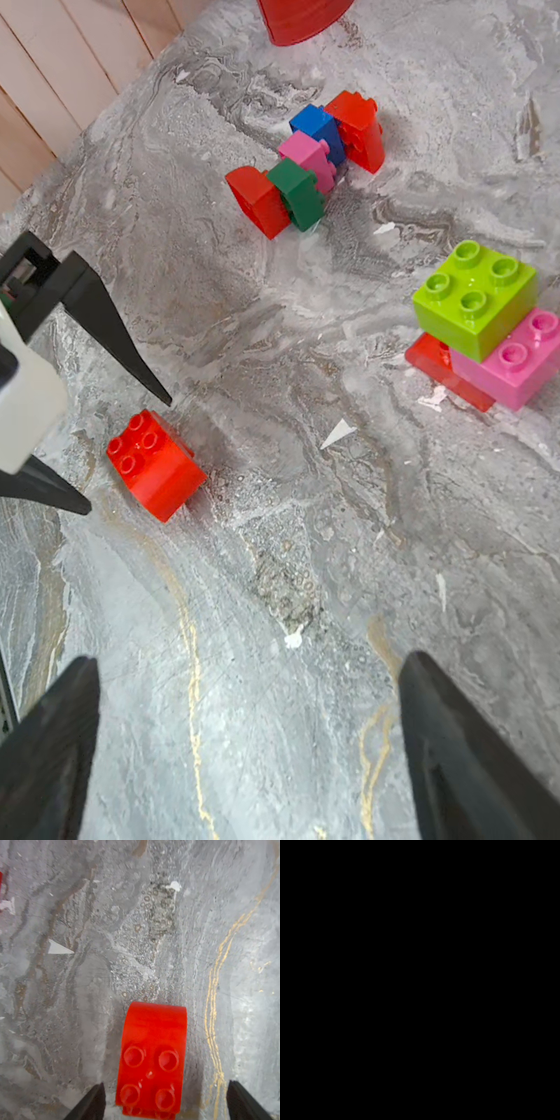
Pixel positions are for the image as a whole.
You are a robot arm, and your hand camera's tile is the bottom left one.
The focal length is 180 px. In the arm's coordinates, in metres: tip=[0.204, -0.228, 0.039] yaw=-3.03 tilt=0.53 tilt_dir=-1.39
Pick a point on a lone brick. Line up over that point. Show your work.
Lone brick: pixel (153, 1060)
Going straight down, the gripper lands at: (166, 1090)
Gap right in the image ~ -0.006 m
Gap up in the image ~ 0.018 m
Image right, in the arm's axes = (cos(yaw), sin(yaw)) = (cos(-3.03), sin(-3.03)) = (-0.994, -0.111)
Image up, in the arm's axes = (-sin(yaw), cos(yaw)) = (0.111, -0.994)
Move = gap right * image right + gap up * image up = -0.006 * (-0.994, -0.111) + 0.018 * (0.111, -0.994) = (0.008, -0.017) m
Goal = tip + move = (0.204, -0.228) + (0.008, -0.017) = (0.212, -0.245) m
Length of the move = sqrt(0.008**2 + (-0.017)**2) = 0.019 m
Lined up before moving (within 0.02 m)? 0.019 < 0.02, so yes
